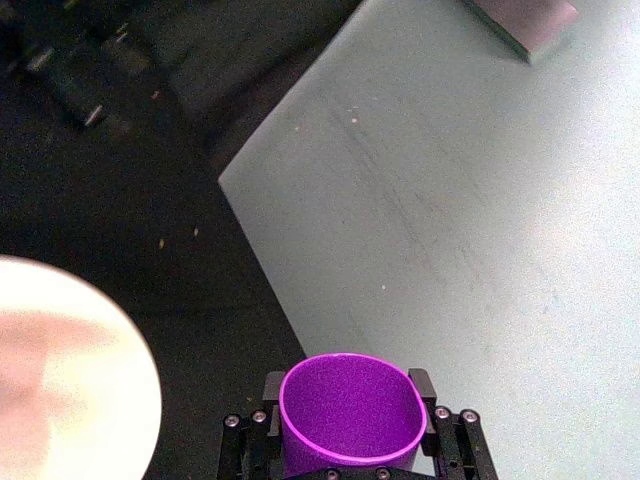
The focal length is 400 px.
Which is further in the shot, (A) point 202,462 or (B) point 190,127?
(B) point 190,127

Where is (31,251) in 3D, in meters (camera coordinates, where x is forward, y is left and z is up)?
(0.295, 0.218, -0.008)

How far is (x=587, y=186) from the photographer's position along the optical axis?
614 millimetres

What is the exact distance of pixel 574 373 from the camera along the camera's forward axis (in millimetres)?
598

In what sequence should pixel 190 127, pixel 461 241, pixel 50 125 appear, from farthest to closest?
pixel 461 241, pixel 190 127, pixel 50 125

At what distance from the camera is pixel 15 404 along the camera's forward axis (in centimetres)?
21.4

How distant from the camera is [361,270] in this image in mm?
784

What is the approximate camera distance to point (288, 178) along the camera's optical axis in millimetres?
894

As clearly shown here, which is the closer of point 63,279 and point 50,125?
point 63,279

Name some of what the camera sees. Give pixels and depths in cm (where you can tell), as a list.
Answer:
- cup [350, 412]
- bowl [141, 350]: 22.3 cm

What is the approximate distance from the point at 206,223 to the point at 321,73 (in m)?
0.545

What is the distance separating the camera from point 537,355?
0.624m

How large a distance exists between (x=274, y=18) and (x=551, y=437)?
90.3 centimetres

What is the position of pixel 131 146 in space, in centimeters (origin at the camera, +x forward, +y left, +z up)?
(46.9, 22.5, 11.3)

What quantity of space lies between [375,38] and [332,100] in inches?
6.00

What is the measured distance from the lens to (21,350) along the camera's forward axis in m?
0.217

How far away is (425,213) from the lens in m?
0.732

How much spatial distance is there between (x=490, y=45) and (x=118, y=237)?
698 millimetres
